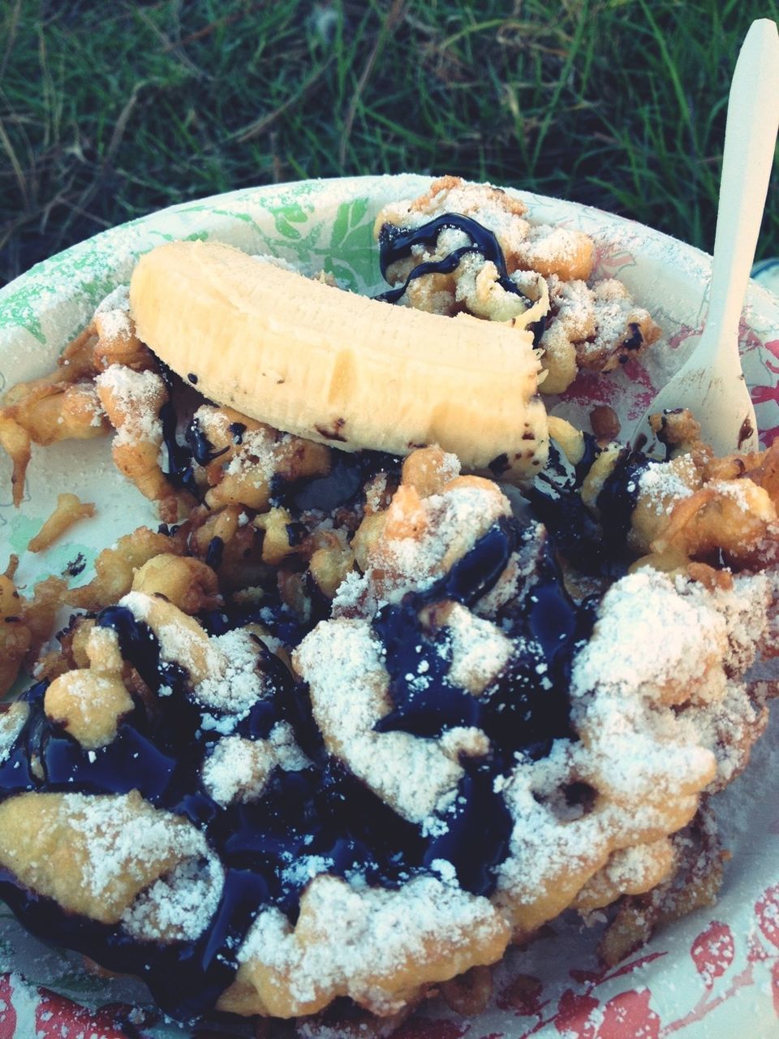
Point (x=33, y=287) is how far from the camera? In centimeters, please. 32.5 centimeters
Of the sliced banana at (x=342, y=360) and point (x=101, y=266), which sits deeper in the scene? point (x=101, y=266)
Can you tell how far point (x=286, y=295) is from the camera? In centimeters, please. 28.7 centimeters
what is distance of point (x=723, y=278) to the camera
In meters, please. 0.290 meters
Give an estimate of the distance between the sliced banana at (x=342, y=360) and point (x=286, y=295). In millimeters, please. 22 millimeters
